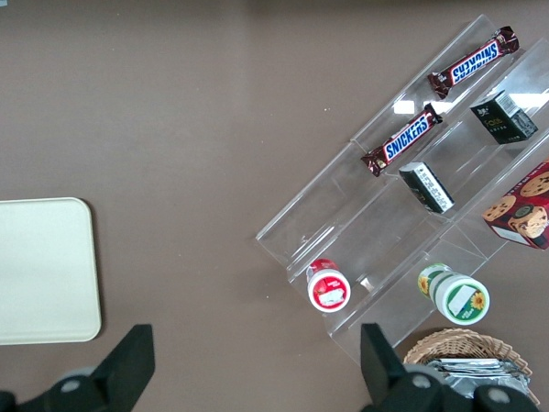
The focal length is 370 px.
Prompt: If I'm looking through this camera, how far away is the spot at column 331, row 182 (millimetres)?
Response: Maybe 613 mm.

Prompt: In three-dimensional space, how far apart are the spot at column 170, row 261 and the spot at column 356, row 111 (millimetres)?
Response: It comes to 408 mm.

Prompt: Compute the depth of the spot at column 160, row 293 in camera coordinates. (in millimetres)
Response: Close to 645 mm.

